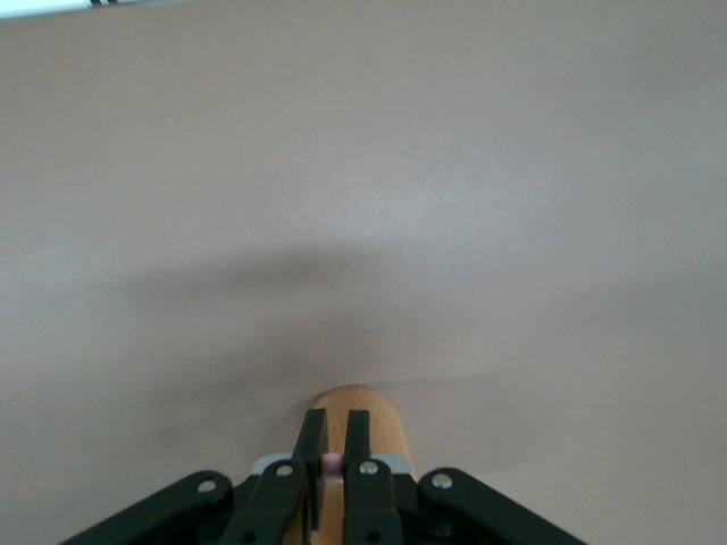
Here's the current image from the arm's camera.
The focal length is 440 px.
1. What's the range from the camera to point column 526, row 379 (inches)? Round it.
14 inches
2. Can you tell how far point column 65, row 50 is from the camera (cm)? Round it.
34 centimetres
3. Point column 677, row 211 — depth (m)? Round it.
0.36 metres
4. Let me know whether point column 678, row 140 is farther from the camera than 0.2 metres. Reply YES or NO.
YES
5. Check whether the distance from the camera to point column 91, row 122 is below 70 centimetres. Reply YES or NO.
YES
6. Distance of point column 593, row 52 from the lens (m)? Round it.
0.35 metres
